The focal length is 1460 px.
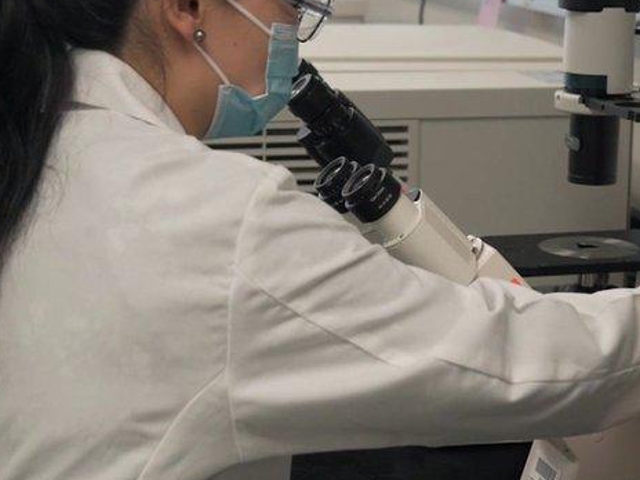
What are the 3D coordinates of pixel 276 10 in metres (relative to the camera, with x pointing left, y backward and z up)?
(0.03, -1.19, 0.19)

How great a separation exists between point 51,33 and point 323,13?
9.7 inches

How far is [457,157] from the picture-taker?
6.36 feet

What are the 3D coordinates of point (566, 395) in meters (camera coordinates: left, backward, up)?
(-0.18, -1.04, -0.11)

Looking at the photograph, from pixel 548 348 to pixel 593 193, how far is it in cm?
99

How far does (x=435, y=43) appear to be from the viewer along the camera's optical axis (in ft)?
7.78

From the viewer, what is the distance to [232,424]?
1.01m

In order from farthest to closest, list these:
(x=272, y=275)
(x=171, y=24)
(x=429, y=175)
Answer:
(x=429, y=175) > (x=171, y=24) > (x=272, y=275)

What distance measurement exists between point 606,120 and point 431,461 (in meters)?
0.40

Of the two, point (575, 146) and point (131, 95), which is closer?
point (131, 95)

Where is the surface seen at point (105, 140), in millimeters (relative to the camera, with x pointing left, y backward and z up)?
(154, -1069, 72)

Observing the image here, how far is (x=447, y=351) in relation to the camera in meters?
1.00

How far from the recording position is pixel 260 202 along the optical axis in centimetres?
99

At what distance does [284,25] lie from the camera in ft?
3.95

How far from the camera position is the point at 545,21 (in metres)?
2.67

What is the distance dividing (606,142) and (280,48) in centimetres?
38

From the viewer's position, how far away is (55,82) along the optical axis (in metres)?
1.11

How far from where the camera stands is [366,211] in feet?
3.96

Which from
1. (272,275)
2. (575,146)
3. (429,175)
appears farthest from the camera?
(429,175)

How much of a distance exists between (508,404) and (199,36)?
39 cm

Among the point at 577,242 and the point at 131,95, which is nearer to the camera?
the point at 131,95

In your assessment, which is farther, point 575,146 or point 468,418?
point 575,146

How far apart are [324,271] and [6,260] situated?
9.5 inches
